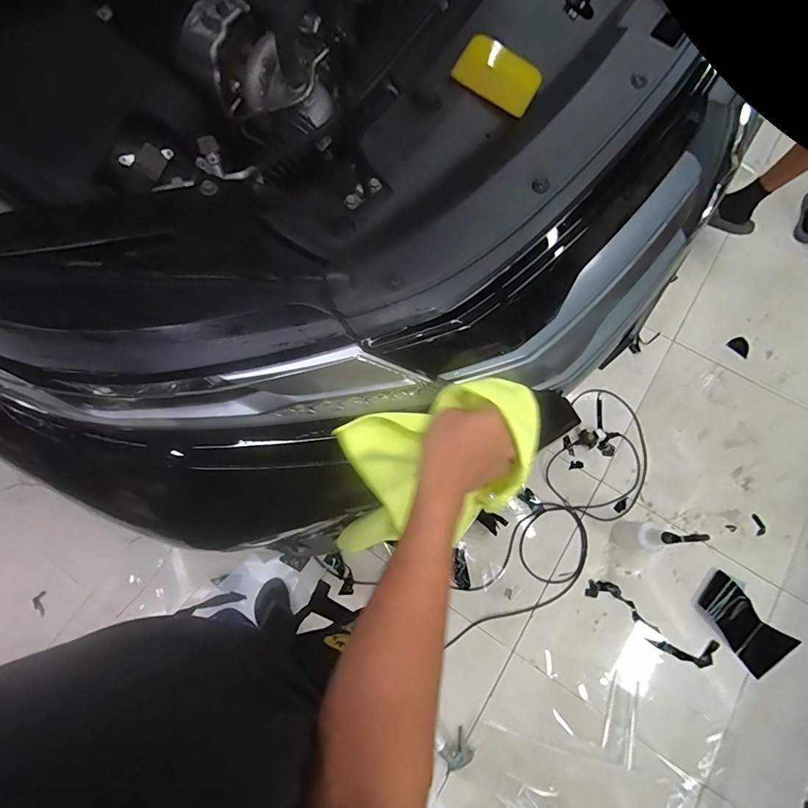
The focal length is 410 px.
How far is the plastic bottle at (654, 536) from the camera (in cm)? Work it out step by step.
Endpoints: (610, 534), (710, 539)
Physical size: about 28.8 cm
Size in pixels = sqrt((710 - 610)^2 + (539 - 534)^2) = 100 px
Distance = focal length * physical size / size in pixels = 410 * 28.8 / 100 = 118.1 cm
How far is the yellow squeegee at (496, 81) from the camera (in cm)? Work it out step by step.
Endpoints: (462, 52), (533, 97)
Physical size: about 10.5 cm
Size in pixels = sqrt((533 - 462)^2 + (97 - 52)^2) = 84 px
Distance = focal length * physical size / size in pixels = 410 * 10.5 / 84 = 51.2 cm
